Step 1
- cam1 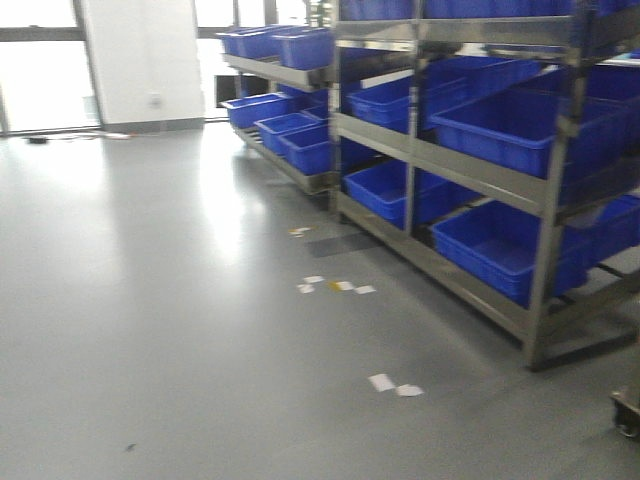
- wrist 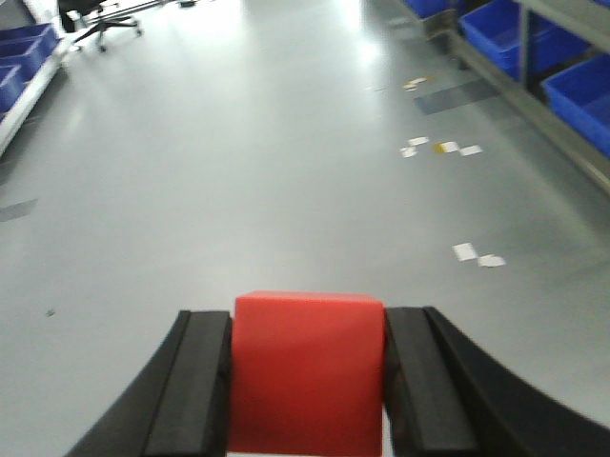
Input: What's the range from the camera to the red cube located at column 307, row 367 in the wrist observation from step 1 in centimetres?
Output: That's 11 cm.
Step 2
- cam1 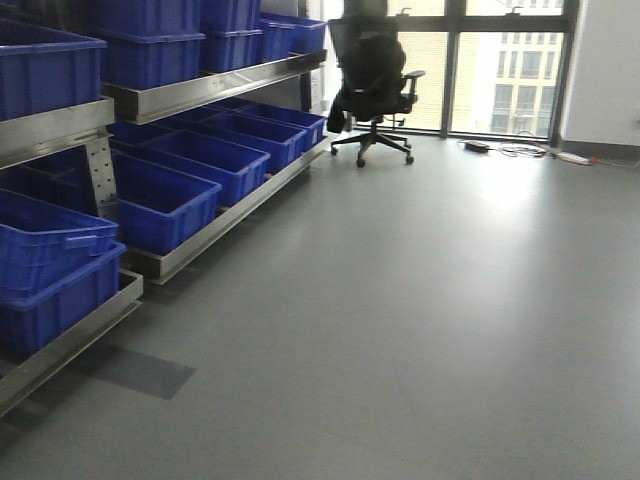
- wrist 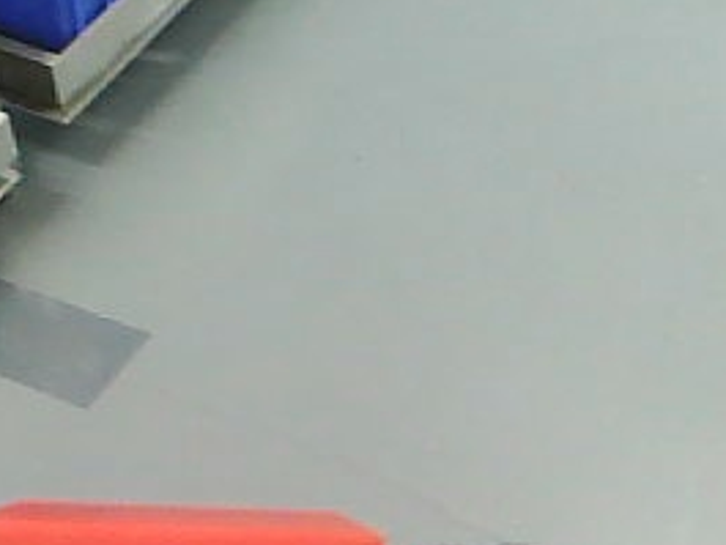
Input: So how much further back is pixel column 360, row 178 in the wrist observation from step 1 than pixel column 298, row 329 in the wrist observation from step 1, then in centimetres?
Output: About 171 cm.
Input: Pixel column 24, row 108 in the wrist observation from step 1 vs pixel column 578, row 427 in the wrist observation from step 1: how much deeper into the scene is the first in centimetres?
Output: It's 265 cm farther away.
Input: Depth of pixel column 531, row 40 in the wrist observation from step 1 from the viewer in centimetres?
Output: It's about 162 cm away.
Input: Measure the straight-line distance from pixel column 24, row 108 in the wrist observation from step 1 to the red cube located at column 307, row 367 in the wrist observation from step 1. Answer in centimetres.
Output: My estimate is 314 cm.
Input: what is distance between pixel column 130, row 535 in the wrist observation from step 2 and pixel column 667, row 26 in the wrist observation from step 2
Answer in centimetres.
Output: I get 182 cm.
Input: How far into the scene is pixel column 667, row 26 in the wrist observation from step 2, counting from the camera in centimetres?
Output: Roughly 184 cm.
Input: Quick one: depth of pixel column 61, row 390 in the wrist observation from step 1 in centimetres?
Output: I'd estimate 138 cm.
